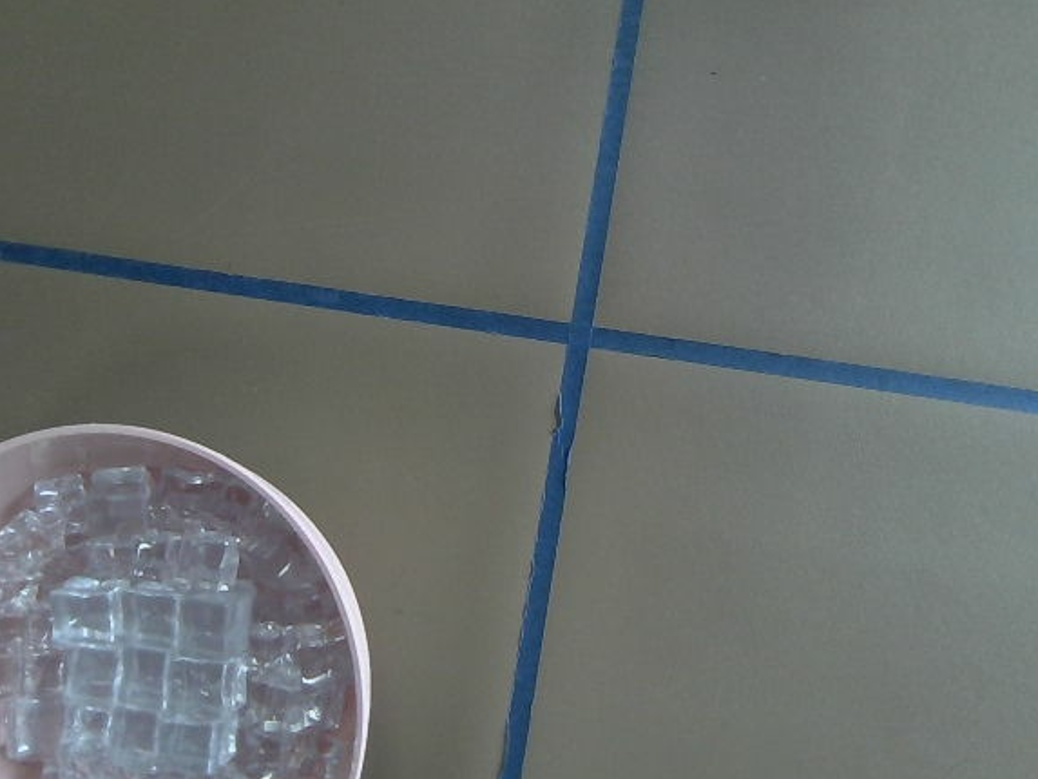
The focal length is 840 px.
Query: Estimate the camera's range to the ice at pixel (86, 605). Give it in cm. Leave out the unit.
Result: 33.7
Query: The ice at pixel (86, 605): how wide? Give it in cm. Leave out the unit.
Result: 2.7
